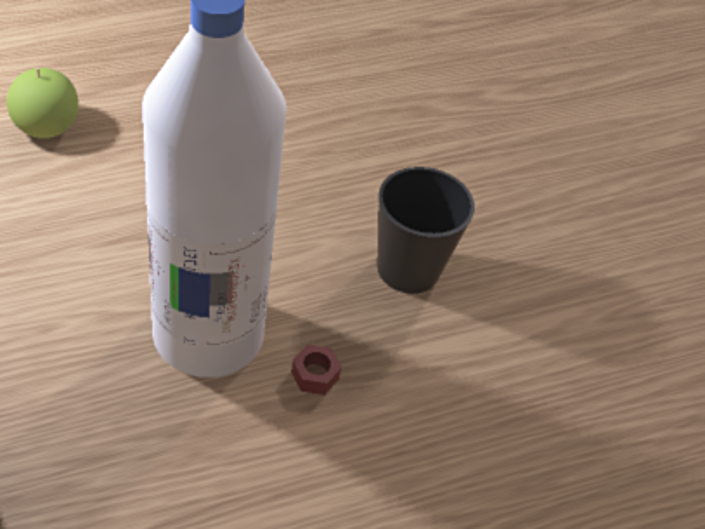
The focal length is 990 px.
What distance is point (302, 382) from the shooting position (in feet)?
2.43

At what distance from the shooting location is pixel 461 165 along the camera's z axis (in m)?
0.93

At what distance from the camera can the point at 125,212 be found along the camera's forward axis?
842 mm

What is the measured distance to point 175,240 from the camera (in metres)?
0.63

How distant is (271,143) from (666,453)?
0.39 metres

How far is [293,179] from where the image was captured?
35.15 inches

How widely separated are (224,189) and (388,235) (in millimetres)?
212

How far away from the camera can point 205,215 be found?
1.997ft

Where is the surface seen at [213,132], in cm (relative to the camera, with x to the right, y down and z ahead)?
(-8.0, -7.6, 56.5)

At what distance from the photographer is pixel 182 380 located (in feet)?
2.43

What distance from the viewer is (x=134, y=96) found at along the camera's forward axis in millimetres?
939

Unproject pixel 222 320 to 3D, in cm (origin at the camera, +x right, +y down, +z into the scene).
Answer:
(-9.2, 3.9, 69.4)

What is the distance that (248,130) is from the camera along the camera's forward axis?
57.2cm

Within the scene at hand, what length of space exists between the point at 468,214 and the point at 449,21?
367 mm

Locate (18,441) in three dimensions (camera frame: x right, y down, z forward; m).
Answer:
(-0.239, 0.127, 0.690)
